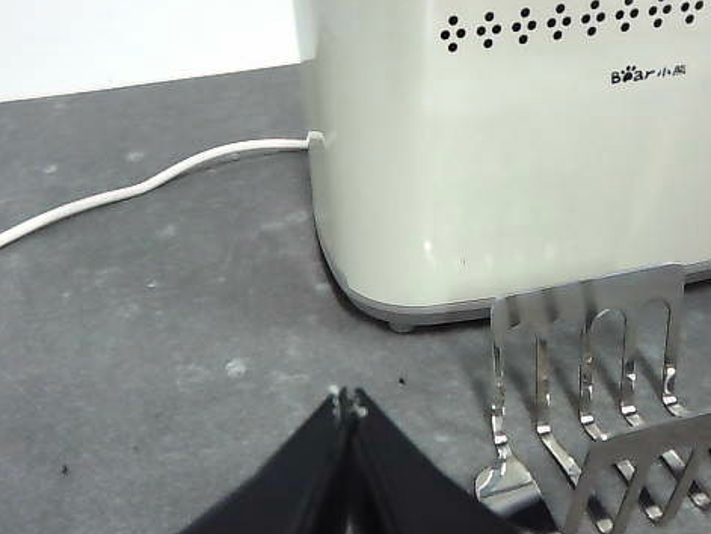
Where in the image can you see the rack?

(624,394)

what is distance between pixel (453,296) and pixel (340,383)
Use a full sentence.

Between pixel (453,296) and pixel (340,383), the distance is 66 mm.

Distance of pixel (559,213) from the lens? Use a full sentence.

The scene depth at pixel (559,213) is 299 mm.

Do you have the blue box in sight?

No

